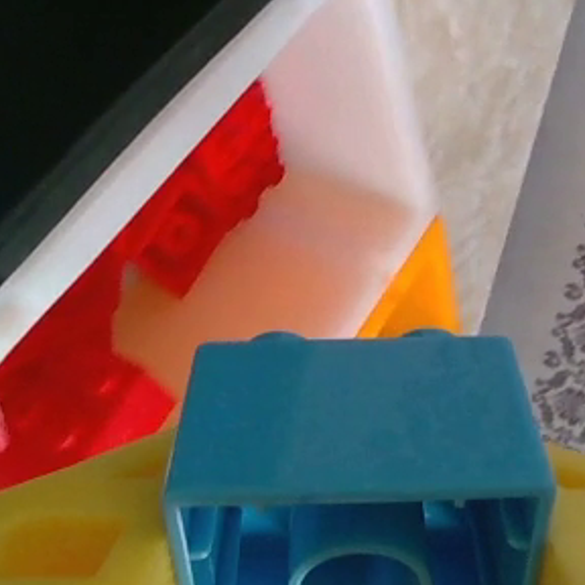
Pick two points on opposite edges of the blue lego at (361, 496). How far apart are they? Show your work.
Real span ≈ 3.1 cm
Endpoints: (165, 496), (553, 496)
Span in the image = 553 - 165 = 388 px
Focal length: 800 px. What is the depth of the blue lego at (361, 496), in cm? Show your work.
Distance = focal length * real span / span in the image = 800 * 3.1 / 388 = 6.4 cm
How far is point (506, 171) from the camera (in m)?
0.56
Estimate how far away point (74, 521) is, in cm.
7.0
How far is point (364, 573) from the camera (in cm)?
7.7
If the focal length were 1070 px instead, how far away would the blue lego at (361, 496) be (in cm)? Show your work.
Distance = focal length * real span / span in the image = 1070 * 3.1 / 388 = 8.5 cm
